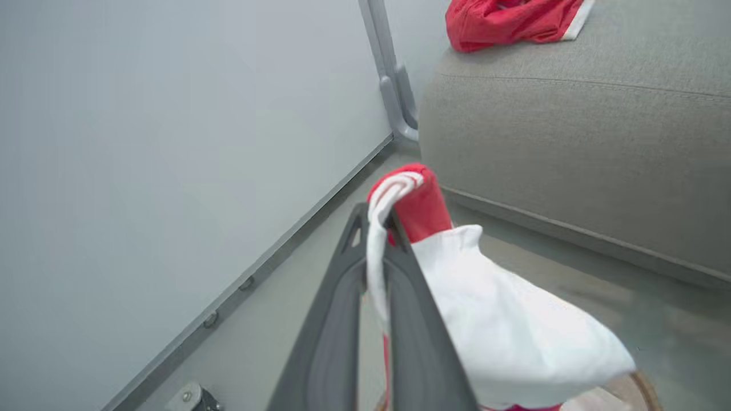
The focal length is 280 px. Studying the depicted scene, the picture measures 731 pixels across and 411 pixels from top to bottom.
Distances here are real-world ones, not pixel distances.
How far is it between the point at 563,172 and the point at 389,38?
53.0 cm

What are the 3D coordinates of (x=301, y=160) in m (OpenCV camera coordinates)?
(-0.144, -0.077, 0.612)

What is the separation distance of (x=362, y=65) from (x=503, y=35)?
0.361 m

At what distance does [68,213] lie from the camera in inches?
14.09

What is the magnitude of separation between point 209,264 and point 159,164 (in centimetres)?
21.3

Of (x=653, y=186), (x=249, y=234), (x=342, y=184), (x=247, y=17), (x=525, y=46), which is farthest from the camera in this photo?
(x=342, y=184)

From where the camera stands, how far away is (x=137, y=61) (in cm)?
36.7

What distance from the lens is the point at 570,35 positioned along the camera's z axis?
338 mm

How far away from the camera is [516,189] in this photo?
43.5 centimetres

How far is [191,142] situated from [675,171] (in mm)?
647

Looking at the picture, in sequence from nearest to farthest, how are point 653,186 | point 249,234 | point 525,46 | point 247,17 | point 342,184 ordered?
point 653,186
point 525,46
point 247,17
point 249,234
point 342,184

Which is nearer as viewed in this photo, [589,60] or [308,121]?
[589,60]

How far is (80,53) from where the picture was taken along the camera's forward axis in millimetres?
322

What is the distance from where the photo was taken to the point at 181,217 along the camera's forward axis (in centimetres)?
46.9

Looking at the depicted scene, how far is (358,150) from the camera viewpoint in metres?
0.733

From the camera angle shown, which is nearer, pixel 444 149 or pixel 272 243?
pixel 444 149

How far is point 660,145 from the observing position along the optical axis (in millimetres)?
283

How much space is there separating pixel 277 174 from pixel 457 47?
0.407 meters

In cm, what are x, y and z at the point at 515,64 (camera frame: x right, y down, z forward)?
(20.0, -17.5, 36.8)

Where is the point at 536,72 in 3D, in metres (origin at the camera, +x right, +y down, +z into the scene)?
(0.217, -0.156, 0.349)

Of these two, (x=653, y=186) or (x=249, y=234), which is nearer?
(x=653, y=186)

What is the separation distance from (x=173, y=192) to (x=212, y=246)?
131 mm

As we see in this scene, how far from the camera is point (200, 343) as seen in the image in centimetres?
59.1
